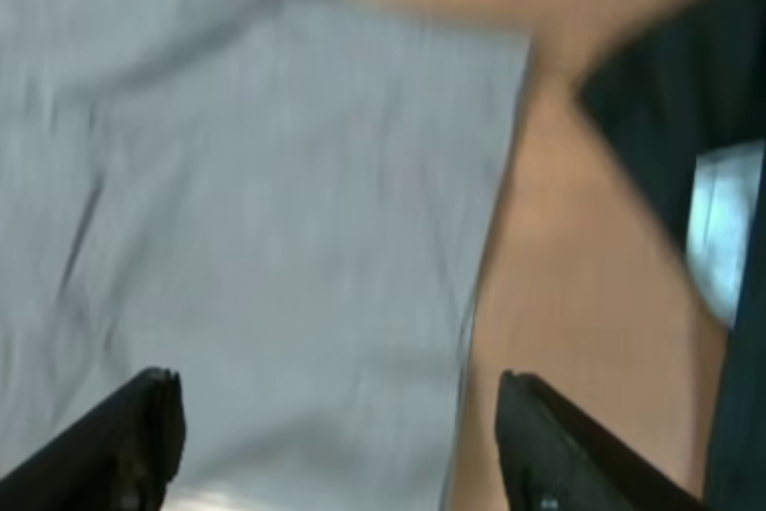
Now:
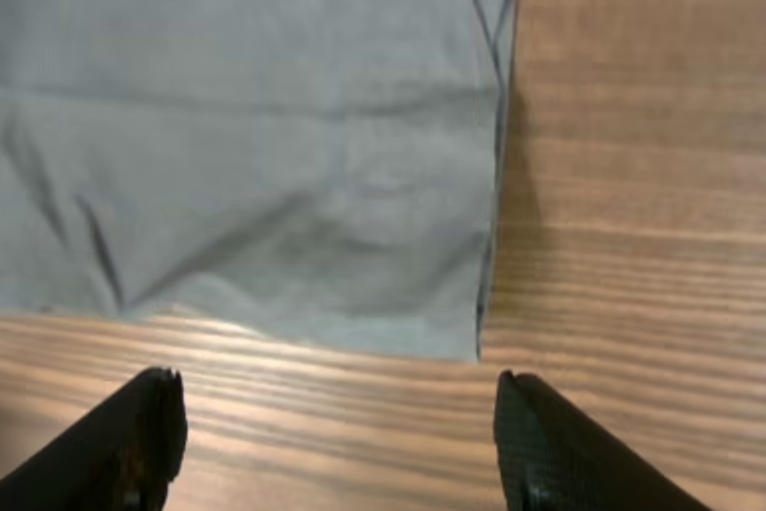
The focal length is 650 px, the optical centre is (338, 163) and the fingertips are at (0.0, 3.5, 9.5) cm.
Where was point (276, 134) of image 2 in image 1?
[305, 365]
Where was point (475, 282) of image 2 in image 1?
[438, 494]
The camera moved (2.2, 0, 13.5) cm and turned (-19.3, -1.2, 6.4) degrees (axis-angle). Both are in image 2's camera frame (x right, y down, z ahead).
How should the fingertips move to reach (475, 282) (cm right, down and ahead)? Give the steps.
Match in image 1: (438, 494)
Lens distortion: too large to triangulate
Depth ≈ 25.1 cm
Right of the camera = (x − centre x) × depth ÷ focal length = (475 − 338) × 25.1 ÷ 650 = 5.3 cm
Down from the camera = (y − centre y) × depth ÷ focal length = (282 − 163) × 25.1 ÷ 650 = 4.6 cm
From the fingertips = (right, down, depth) − fingertips = (5.3, 4.6, 25.1) − (0.0, 3.5, 9.5) = (5.3, 1.1, 15.6) cm
Between the fingers? no
